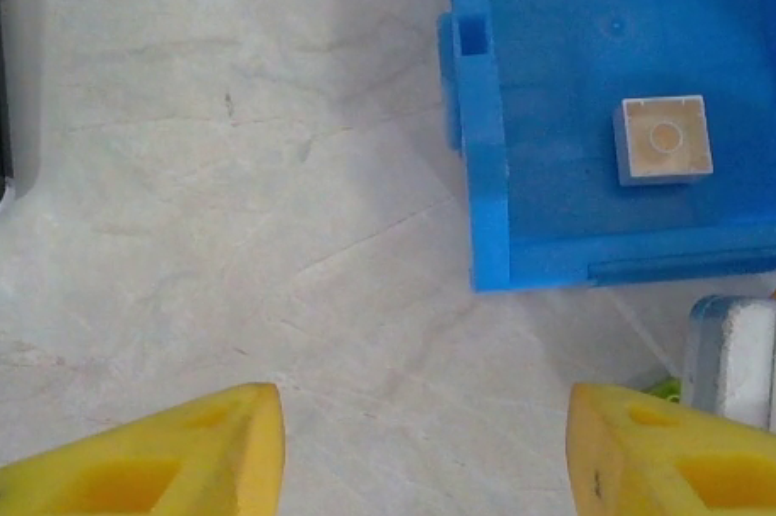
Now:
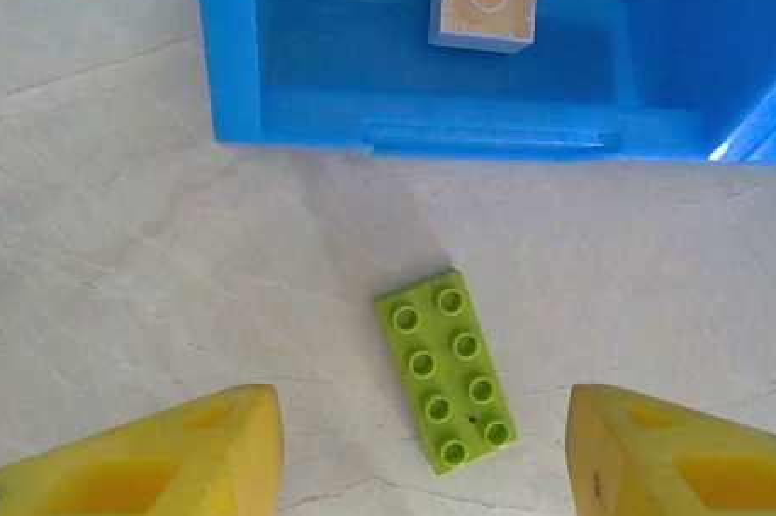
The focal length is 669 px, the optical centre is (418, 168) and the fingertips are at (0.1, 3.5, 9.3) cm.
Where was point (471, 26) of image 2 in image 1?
[656, 167]
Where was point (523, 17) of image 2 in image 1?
[700, 152]
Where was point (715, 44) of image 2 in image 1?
out of view
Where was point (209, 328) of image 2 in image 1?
[468, 446]
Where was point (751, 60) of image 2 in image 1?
out of view
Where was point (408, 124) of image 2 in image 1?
[622, 257]
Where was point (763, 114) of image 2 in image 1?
out of view
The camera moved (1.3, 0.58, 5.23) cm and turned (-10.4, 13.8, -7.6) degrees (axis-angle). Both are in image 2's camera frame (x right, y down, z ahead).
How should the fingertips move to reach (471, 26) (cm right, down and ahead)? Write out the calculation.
Same point in image 1: (656, 167)
Lens distortion: small
Without the rotation = (656, 167) rotated by (10.4, -13.8, 7.6) degrees = (494, 67)
Parallax in y = 67 - 26 = 41 px
Pixels from centre = 67 - 168 = -101 px
Depth = (focal length * move down - pixels from centre * move ahead) / parallax = (669 * 0.58 - (-101) * 5.23) / 41 = (388.02 - (-528.23)) / 41 = 916.25 / 41 = 22.3 cm
Right of the camera = (x - centre x) * depth / focal length = (471 - 418) * 22.3 / 669 = 1.8 cm
Down from the camera = (y - centre y) * depth / focal length = (26 - 168) * 22.3 / 669 = -4.7 cm
Offset = (right, down, depth) - fingertips = (1.8, -4.7, 22.3) - (0.1, 3.5, 9.3) = (1.7, -8.2, 13.0) cm
Between the fingers? no
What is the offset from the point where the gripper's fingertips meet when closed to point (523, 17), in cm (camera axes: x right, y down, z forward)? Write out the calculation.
Same point in image 1: (700, 152)
Lens distortion: small
Without the rotation = (700, 152) rotated by (10.4, -13.8, 7.6) degrees = (535, 59)
Parallax in y = 59 - 17 = 42 px
Pixels from centre = 59 - 168 = -109 px
Depth = (focal length * move down - pixels from centre * move ahead) / parallax = (669 * 0.58 - (-109) * 5.23) / 42 = (388.02 - (-570.07)) / 42 = 958.09 / 42 = 22.8 cm
Right of the camera = (x - centre x) * depth / focal length = (523 - 418) * 22.8 / 669 = 3.6 cm
Down from the camera = (y - centre y) * depth / focal length = (17 - 168) * 22.8 / 669 = -5.1 cm
Offset = (right, down, depth) - fingertips = (3.6, -5.1, 22.8) - (0.1, 3.5, 9.3) = (3.5, -8.6, 13.5) cm
Between the fingers? no
